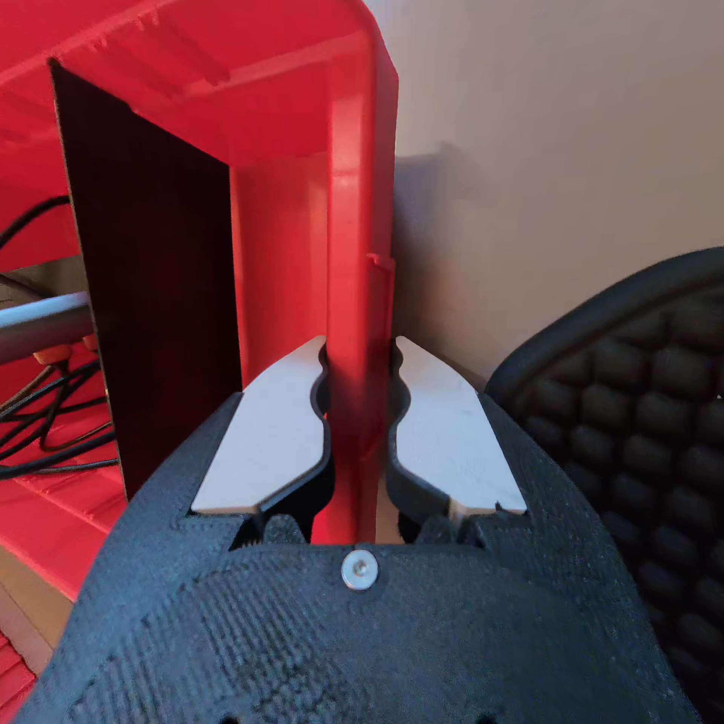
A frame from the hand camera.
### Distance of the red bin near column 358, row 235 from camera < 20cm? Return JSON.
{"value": true}

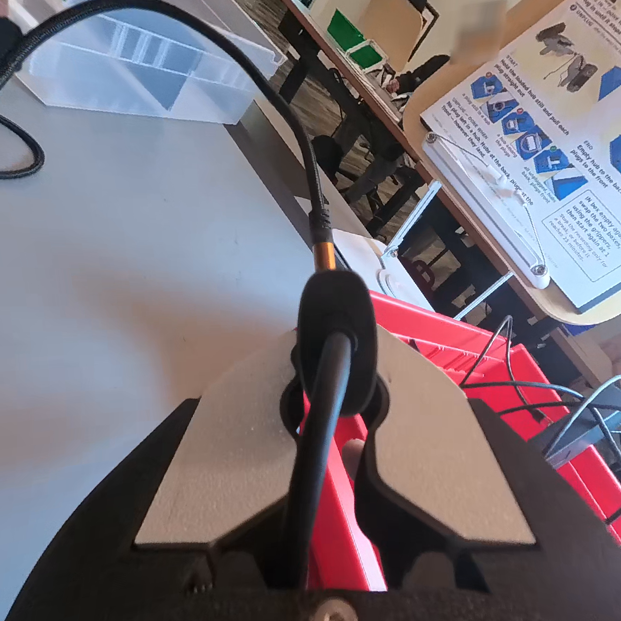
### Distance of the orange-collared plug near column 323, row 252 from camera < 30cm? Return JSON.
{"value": true}

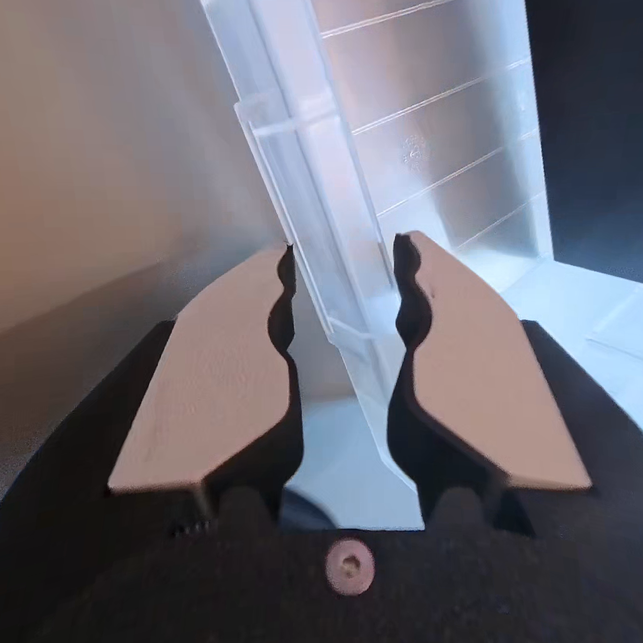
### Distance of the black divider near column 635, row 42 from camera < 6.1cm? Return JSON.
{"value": false}

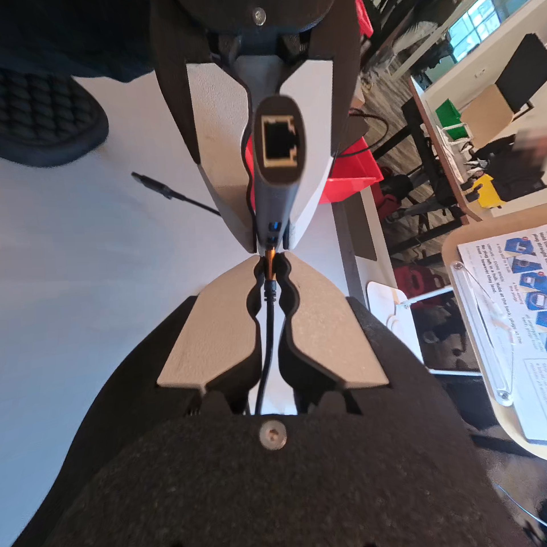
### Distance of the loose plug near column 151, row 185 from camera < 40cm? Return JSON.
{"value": true}

